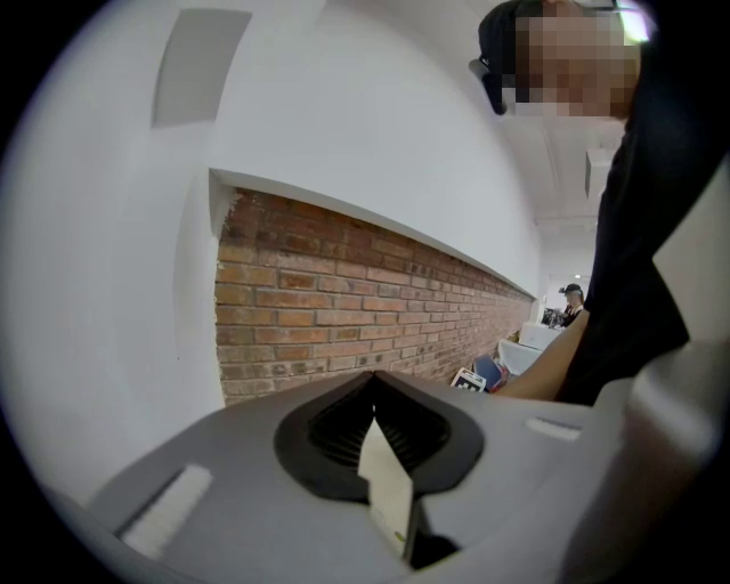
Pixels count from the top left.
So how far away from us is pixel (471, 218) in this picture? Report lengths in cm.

74 centimetres

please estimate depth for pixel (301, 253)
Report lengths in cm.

50 centimetres

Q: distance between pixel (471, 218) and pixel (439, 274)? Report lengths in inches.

13 inches

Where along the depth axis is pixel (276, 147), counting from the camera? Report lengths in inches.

11 inches

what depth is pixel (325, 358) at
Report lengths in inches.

23 inches

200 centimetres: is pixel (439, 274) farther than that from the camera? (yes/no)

no

